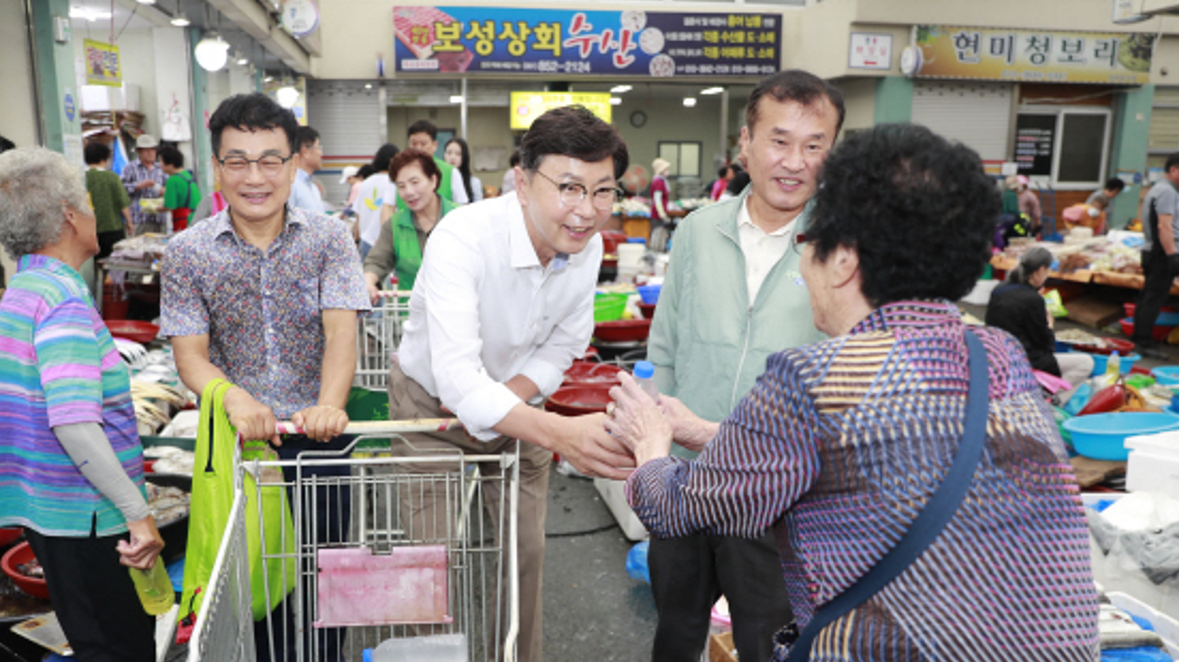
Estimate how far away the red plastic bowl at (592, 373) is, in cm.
486.7
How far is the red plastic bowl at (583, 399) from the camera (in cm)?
399.4
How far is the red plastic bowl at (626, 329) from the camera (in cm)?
660.9
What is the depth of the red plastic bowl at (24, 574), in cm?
349.6
